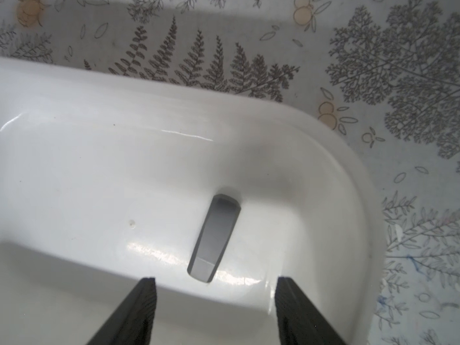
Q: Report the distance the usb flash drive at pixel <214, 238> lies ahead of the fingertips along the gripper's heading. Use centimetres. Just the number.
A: 4.6
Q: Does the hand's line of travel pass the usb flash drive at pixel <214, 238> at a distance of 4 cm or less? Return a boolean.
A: true
